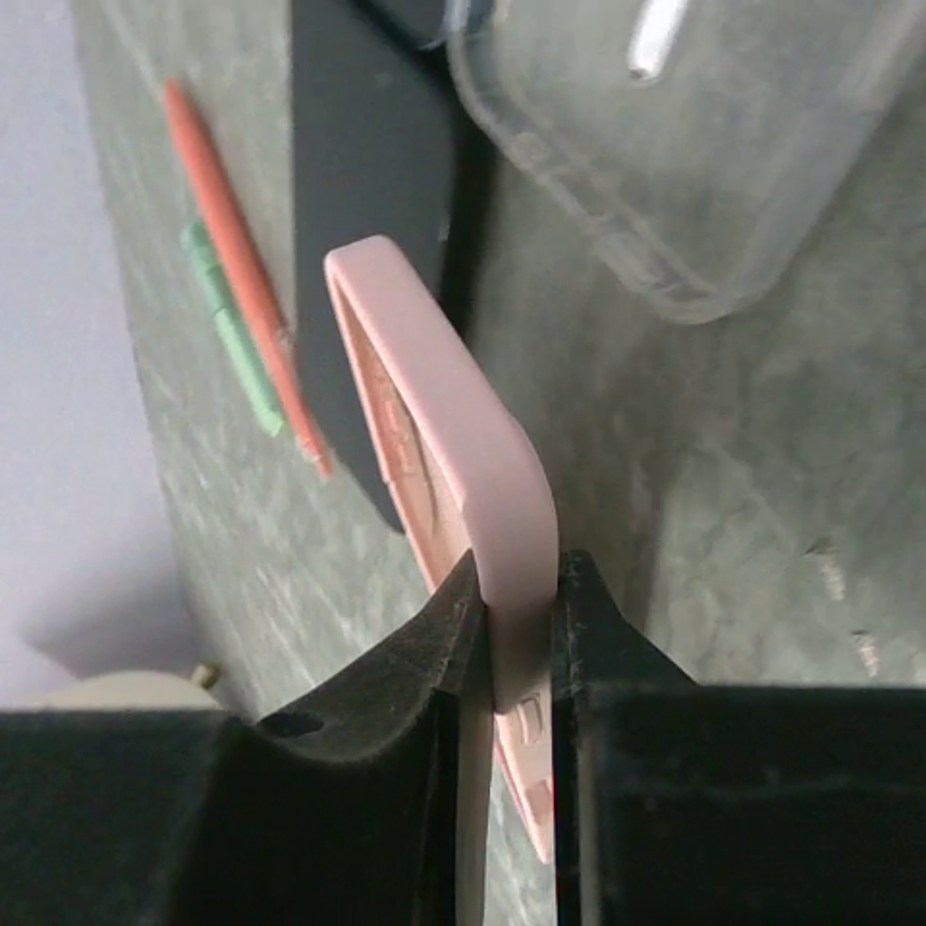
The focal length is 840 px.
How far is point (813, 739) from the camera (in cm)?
3.3
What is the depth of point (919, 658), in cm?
13.2
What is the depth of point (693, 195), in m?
0.133
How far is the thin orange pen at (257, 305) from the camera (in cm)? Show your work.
True size ≈ 14.5 cm
Edges: (166, 83), (327, 473)
Apparent size = √((327 − 166)² + (473 − 83)²) = 422 px
Depth = focal length × true size ÷ apparent size = 840 × 14.5 ÷ 422 = 28.9 cm
